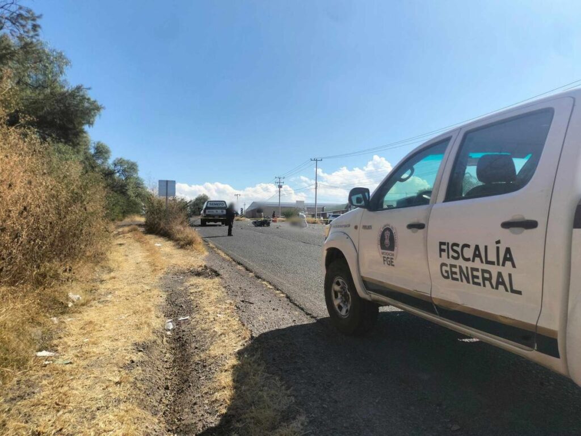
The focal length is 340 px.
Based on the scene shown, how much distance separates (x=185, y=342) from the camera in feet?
13.6

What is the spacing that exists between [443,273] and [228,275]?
5954 mm

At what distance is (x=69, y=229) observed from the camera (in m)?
6.55

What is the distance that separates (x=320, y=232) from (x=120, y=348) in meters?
18.5

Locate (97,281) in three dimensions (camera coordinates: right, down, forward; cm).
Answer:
(-393, 130, 698)

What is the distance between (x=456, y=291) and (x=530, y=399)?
3.66 ft

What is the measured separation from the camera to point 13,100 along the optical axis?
226 inches

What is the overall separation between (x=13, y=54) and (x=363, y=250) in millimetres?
14978

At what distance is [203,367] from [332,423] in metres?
1.51

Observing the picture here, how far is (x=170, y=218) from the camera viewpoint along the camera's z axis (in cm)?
1711

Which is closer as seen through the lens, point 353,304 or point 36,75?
point 353,304

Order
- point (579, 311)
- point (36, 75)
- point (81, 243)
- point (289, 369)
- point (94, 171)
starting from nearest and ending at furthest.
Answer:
point (579, 311) < point (289, 369) < point (81, 243) < point (94, 171) < point (36, 75)

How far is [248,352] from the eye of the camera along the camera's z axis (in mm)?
3656

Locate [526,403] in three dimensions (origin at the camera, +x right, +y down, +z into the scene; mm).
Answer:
(1793, 1410, 2596)

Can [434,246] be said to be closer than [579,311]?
No

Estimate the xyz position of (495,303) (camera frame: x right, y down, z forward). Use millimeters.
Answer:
(1289, 537, 2150)

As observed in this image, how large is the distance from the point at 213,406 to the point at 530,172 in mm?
2826

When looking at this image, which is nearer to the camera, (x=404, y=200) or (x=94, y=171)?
(x=404, y=200)

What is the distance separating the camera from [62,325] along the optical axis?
433 cm

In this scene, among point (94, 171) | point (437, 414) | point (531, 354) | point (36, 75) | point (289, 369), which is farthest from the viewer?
point (36, 75)

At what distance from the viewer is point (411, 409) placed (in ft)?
8.52

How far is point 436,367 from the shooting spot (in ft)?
10.7

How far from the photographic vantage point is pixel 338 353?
3617mm
